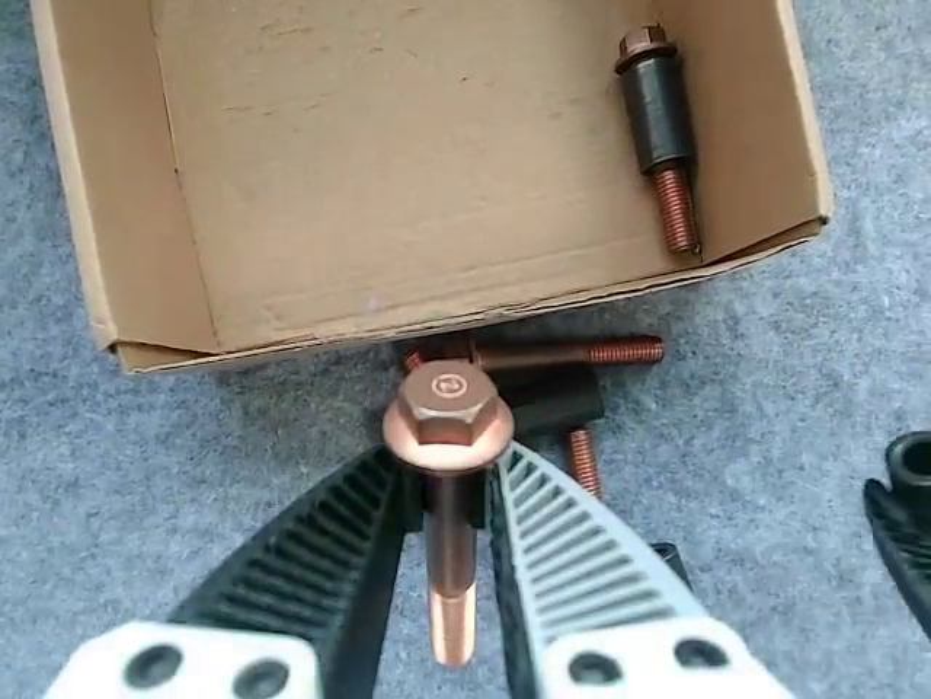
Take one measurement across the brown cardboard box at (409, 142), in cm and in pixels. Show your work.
Real span ≈ 17.7 cm
Edge pixels: (64, 189), (811, 88)
Span in the image = √((811 − 64)² + (189 − 88)²) = 754 px
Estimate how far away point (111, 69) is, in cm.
18.6
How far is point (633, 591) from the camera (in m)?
0.083
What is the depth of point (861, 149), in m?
0.211
